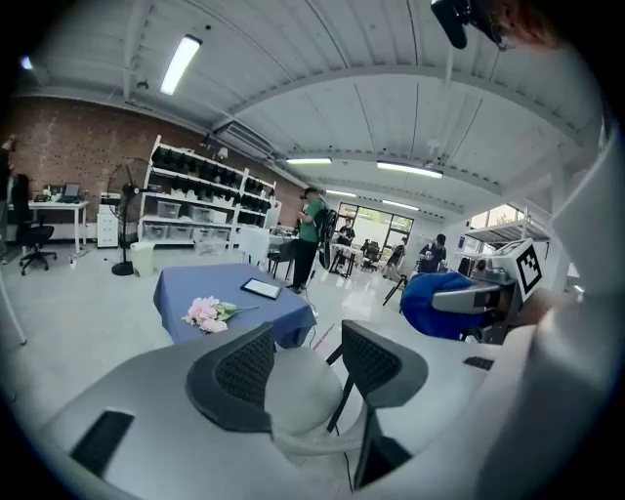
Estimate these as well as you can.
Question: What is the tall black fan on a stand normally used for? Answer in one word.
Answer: Cooling

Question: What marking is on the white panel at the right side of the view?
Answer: It has a black and white square pattern, like a printed marker tag.

Question: So how far away from us is the spot at pixel (293, 139) in this picture in feet? Roughly is fine.
Answer: 10 feet

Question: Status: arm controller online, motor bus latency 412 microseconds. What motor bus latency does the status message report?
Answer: 412 microseconds

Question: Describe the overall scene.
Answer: This is a bright, open workspace with a brick wall, a white ceiling and long ceiling lights. A table with a blue cloth holds pink flowers and a flat tablet-like object, and shelves stand behind it. Several people are around the room, including one in a green top.

Question: I want to know how far the chair seat at (304, 386) is from the spot at pixel (367, 299). Answer in feet. Roughly is fine.
Answer: 8 feet

